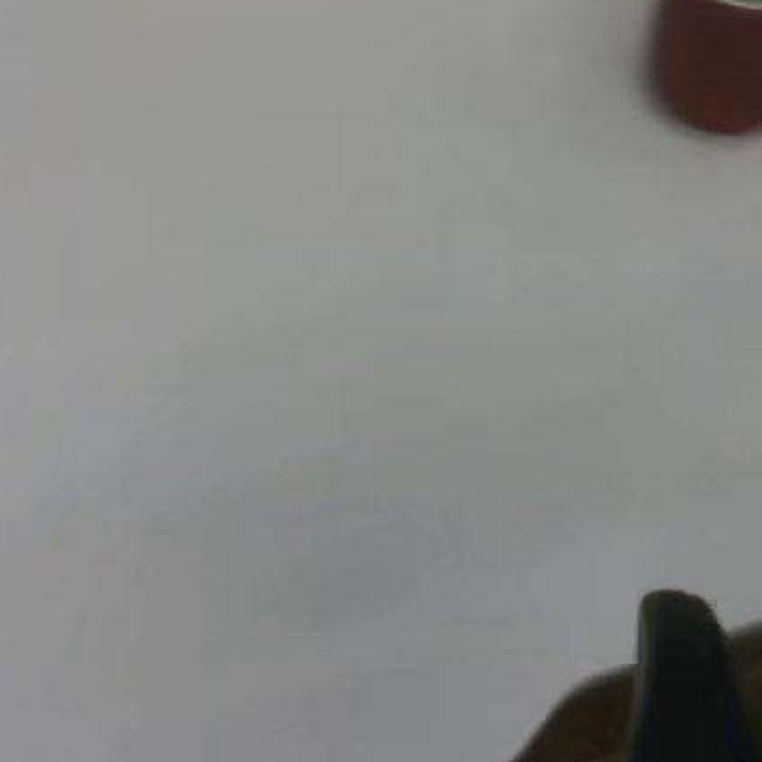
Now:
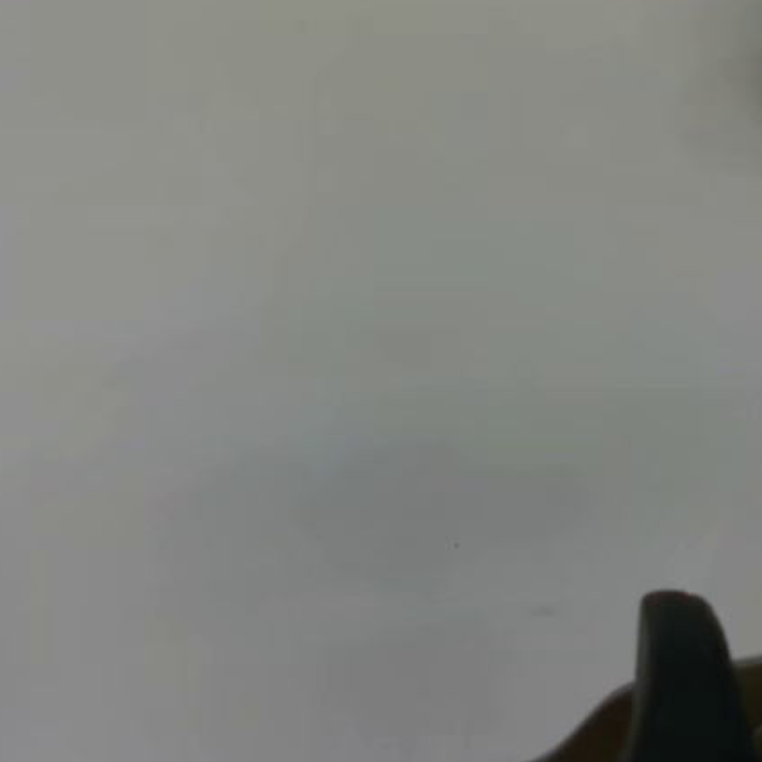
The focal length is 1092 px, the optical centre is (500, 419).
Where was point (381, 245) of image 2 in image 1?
[273, 281]
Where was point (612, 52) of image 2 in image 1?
[477, 63]
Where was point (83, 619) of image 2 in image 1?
[14, 703]
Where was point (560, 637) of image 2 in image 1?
[506, 644]
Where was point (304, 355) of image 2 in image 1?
[209, 400]
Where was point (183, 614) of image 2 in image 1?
[118, 681]
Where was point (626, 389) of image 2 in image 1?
[538, 389]
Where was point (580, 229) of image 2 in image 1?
[470, 239]
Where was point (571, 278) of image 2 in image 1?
[468, 288]
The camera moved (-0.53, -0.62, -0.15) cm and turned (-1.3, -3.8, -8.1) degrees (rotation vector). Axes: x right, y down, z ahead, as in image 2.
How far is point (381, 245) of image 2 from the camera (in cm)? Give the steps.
Same point in image 1: (273, 281)
Lens distortion: small
Without the rotation = (273, 281) rotated by (1.3, 3.8, 8.1) degrees = (370, 232)
Parallax in y = 232 - 245 = -13 px
Pixels from centre = 232 - 419 = -187 px
Depth = (focal length * move down - pixels from centre * move ahead) / parallax = (1092 * (-0.62) - (-187) * (-0.15)) / (-13) = (-677.04 - 28.05) / (-13) = -705.09 / (-13) = 54.2 cm
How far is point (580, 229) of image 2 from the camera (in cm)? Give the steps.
Same point in image 1: (470, 239)
Lens distortion: small
Without the rotation = (470, 239) rotated by (1.3, 3.8, 8.1) degrees = (570, 216)
Parallax in y = 216 - 229 = -13 px
Pixels from centre = 216 - 419 = -203 px
Depth = (focal length * move down - pixels from centre * move ahead) / parallax = (1092 * (-0.62) - (-203) * (-0.15)) / (-13) = (-677.04 - 30.45) / (-13) = -707.49 / (-13) = 54.4 cm
